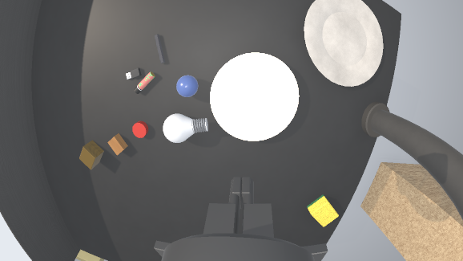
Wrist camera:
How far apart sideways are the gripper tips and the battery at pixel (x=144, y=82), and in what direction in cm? Left 19.7 cm
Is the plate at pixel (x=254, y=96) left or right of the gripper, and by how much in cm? Right 1.0 cm
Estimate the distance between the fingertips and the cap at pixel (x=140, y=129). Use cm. 29.9 cm
